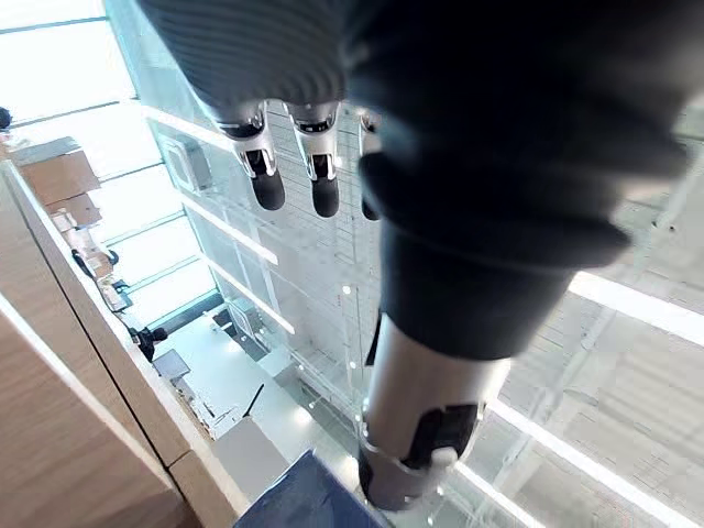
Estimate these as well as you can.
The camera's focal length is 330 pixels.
Of the point at (12, 271) and the point at (72, 472), the one with the larger depth is the point at (12, 271).
From the viewpoint of this photo, the point at (371, 398) is 0.08 m away.
The depth of the point at (45, 282) is 0.34 m.
Subtracting the depth of the point at (458, 437) from that of the point at (84, 303) gives 0.24 m.
The camera is separated from the point at (429, 387) by 0.06 m.
The real-world distance between the point at (84, 303) and the point at (12, 271) is approximately 0.12 m.
Between the point at (72, 472) and the point at (371, 398), the distance is 0.13 m.
